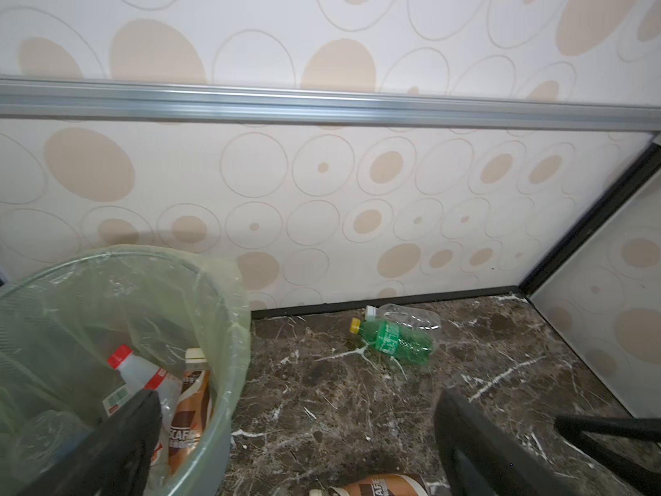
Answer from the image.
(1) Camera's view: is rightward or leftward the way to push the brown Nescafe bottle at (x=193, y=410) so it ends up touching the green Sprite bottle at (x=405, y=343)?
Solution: rightward
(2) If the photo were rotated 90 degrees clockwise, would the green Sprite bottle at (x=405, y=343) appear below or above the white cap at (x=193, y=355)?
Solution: below
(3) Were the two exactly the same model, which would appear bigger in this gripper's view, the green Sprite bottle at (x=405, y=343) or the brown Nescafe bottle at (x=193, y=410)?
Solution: the brown Nescafe bottle
